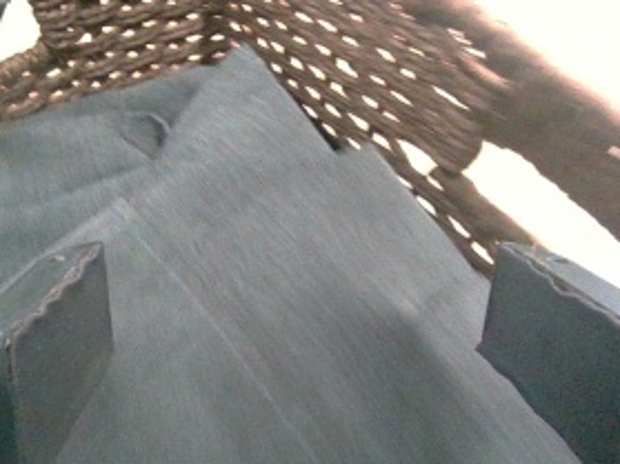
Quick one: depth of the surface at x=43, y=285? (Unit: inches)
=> 2.8 inches
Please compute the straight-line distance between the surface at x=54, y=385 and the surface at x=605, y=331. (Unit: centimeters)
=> 8.1 centimeters
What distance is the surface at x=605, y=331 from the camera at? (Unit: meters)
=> 0.075 meters
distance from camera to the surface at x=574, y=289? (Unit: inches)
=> 3.2 inches
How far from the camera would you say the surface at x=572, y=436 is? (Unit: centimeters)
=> 8.1 centimeters
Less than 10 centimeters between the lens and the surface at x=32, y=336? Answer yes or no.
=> yes
